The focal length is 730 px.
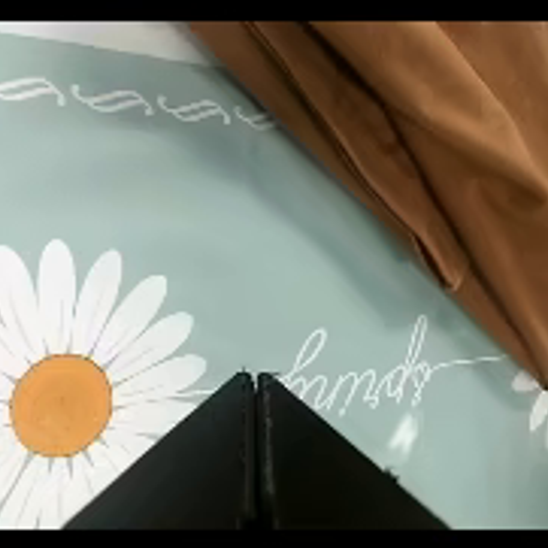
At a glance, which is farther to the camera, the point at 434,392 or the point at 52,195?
the point at 434,392

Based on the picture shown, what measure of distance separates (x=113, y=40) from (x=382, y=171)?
134mm

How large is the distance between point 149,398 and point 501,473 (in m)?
0.219

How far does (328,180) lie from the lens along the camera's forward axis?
0.332m

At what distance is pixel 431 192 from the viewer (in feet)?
1.155

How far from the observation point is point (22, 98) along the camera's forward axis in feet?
0.835

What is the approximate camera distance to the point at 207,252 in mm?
297

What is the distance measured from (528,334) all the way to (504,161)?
0.323ft

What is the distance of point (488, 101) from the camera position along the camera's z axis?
1.073 feet

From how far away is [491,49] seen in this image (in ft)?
1.246

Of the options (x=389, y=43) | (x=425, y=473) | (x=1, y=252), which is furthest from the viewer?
(x=425, y=473)

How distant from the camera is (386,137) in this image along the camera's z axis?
13.25 inches

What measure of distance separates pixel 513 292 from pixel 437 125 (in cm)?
10.4

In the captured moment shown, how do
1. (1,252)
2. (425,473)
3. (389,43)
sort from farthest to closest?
1. (425,473)
2. (389,43)
3. (1,252)

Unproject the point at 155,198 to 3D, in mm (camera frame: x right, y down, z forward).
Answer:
(-46, -30, 284)

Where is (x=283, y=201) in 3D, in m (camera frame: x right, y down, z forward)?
(0.004, -0.032, 0.318)

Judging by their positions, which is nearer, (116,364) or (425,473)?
(116,364)

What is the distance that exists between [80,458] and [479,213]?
215mm

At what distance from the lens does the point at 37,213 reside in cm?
25.7

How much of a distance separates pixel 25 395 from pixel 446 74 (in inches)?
8.38

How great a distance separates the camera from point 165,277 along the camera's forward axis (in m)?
0.286

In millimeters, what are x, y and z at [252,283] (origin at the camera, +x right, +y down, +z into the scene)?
(-9, 4, 309)

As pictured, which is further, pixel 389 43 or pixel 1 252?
pixel 389 43
